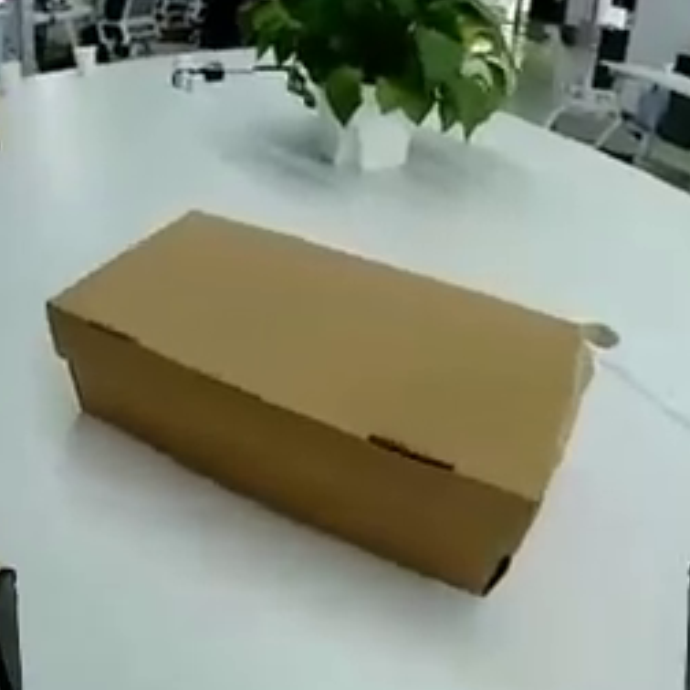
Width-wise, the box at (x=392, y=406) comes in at 6 inches.
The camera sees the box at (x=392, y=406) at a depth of 10 inches.
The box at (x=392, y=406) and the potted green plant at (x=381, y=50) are 21 inches apart.
